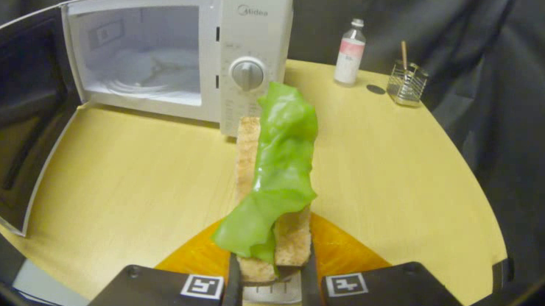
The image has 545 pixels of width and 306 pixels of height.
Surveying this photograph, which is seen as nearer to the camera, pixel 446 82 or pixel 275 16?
pixel 275 16

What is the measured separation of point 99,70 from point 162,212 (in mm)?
333

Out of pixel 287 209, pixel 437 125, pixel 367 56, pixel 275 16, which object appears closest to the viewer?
pixel 287 209

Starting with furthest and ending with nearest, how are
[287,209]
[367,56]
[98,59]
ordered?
1. [367,56]
2. [98,59]
3. [287,209]

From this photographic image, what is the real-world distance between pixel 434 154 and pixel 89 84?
70.8 cm

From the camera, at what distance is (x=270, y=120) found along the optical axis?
0.332ft

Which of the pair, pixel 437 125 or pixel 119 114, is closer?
pixel 119 114

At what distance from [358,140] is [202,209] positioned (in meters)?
0.299

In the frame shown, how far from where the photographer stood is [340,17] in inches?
21.75

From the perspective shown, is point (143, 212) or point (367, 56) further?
point (367, 56)

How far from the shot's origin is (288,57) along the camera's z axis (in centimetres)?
67.5

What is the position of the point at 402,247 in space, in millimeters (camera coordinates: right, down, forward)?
(164, 145, 249)

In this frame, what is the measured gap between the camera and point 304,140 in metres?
0.104

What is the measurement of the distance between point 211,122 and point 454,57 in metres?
0.810

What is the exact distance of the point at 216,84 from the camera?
339 mm

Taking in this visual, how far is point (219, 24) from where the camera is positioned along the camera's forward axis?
0.854 ft

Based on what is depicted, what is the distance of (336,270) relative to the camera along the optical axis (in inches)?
3.34

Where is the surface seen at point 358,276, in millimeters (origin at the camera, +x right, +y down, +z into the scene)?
(31, 53, 72)

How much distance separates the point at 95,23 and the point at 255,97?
1.066 ft

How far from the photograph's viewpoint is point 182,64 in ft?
1.182

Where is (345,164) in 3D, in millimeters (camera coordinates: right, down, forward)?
(116, 23, 365)

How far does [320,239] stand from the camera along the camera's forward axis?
0.363 feet

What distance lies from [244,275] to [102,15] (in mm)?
439
